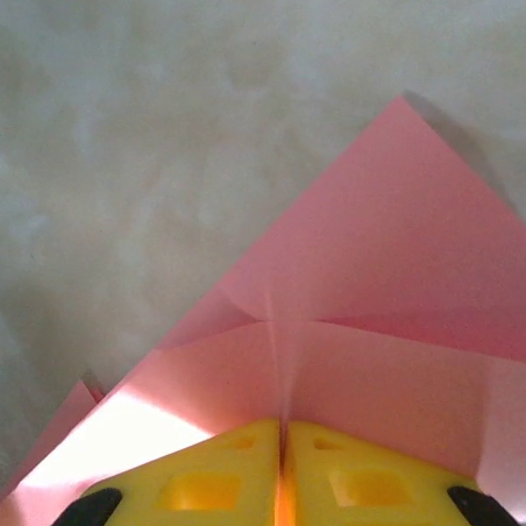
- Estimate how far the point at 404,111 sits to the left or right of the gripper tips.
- 0.019 m to the right, roughly.
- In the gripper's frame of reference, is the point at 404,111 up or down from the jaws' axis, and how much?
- Shift 0.063 m up to line up.
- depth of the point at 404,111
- It's about 0.076 m away.
